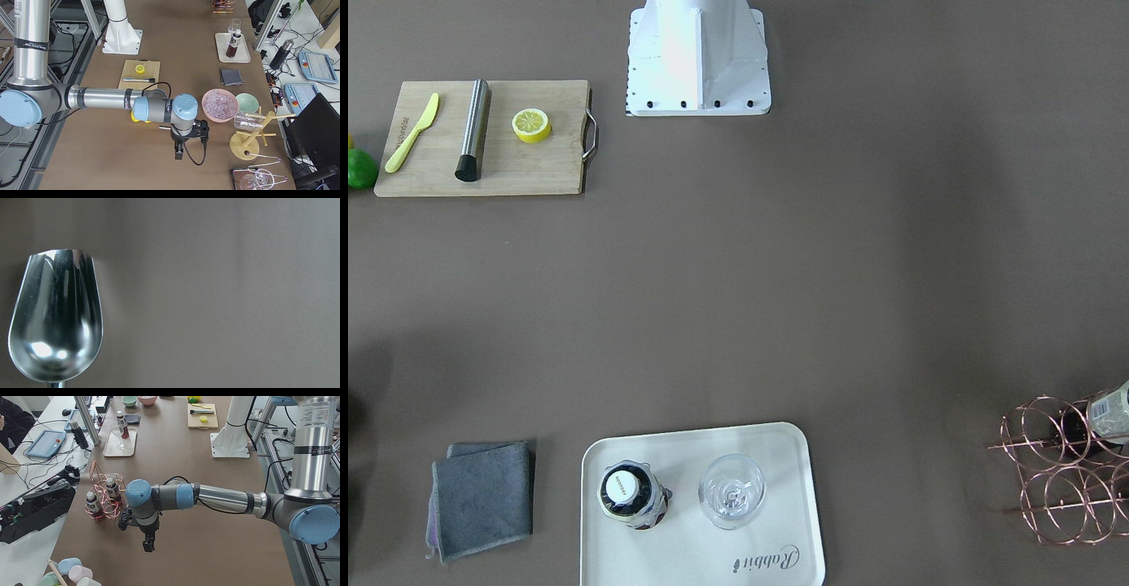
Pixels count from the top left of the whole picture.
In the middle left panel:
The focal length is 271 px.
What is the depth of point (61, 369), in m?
0.293
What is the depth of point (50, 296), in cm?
30.0
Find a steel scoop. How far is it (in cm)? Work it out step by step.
Position in the image: (55, 317)
Edges: (9, 332), (97, 355)
Apparent span = sqrt((97 - 9)^2 + (355 - 332)^2) = 91 px
True span: about 9.6 cm
Distance = focal length * true span / apparent span = 271 * 9.6 / 91 = 28.6 cm
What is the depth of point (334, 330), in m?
0.344
